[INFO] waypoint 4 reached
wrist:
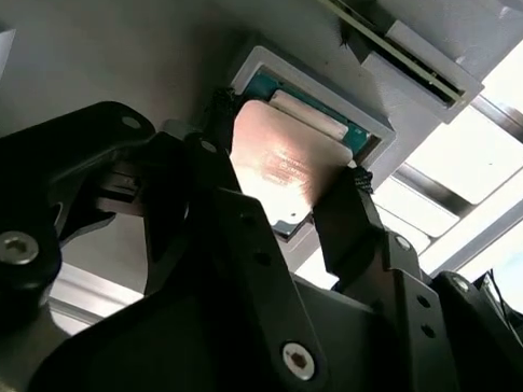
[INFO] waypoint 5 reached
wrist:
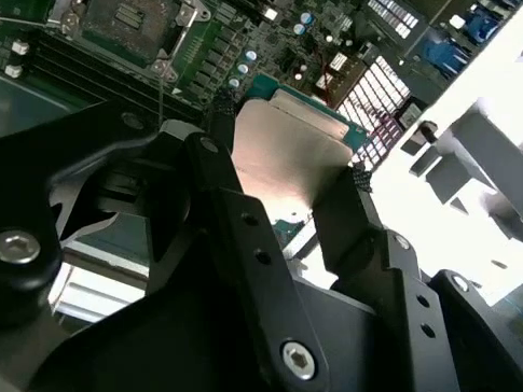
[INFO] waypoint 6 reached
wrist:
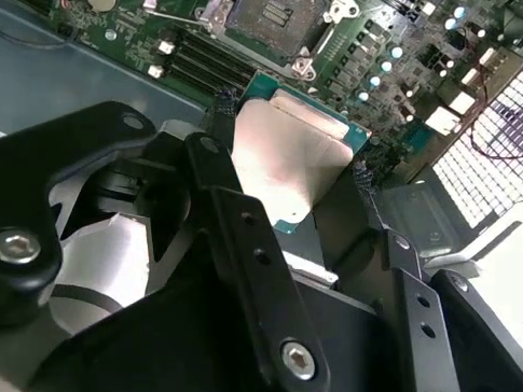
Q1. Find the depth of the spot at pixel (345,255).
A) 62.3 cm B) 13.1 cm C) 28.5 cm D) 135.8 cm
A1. B)

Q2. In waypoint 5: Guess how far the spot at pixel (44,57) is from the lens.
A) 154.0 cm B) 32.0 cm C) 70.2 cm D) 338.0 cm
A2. B)

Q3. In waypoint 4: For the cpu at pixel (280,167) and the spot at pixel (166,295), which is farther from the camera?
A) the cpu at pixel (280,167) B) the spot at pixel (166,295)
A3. A)

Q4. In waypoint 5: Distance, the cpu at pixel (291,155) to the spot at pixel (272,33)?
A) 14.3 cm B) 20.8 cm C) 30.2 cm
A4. B)

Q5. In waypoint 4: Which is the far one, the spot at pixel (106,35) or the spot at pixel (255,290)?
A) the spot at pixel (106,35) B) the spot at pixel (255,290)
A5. A)

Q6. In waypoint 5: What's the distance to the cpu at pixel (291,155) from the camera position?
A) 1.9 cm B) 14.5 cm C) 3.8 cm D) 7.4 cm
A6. B)

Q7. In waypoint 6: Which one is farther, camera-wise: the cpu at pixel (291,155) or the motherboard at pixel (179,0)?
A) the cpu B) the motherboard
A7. B)

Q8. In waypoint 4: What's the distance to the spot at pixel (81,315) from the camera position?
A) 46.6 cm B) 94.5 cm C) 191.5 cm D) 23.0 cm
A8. D)

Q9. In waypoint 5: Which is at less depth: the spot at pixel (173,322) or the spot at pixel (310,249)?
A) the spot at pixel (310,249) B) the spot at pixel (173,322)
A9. B)

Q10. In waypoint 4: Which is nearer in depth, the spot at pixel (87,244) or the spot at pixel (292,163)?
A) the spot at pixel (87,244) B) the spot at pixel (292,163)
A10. B)

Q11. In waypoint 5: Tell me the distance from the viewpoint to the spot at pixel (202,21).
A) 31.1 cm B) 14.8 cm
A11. A)

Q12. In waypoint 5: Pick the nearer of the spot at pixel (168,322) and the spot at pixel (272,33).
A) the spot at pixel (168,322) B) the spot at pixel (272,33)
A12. A)

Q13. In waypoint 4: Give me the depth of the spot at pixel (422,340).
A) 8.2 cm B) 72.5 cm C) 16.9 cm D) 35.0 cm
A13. A)

